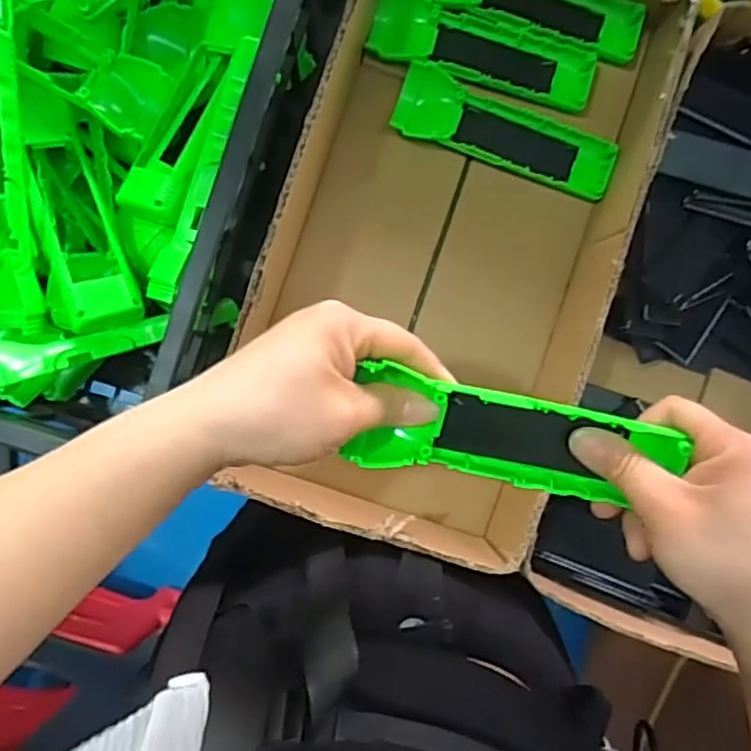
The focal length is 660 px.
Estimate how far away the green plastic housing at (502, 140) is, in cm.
47.4
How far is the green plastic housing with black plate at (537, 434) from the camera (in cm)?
31.6
